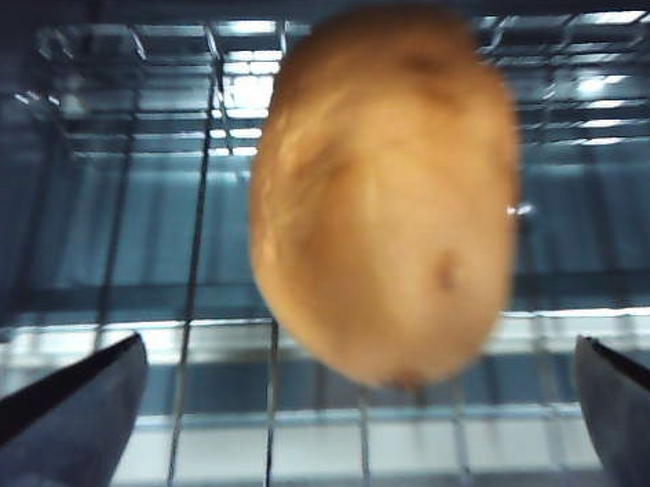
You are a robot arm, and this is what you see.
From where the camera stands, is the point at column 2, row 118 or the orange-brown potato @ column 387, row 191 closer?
orange-brown potato @ column 387, row 191
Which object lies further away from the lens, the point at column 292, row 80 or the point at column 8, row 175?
point at column 8, row 175
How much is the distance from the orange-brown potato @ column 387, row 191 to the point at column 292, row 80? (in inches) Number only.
1.6
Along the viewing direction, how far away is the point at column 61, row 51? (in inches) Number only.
9.2
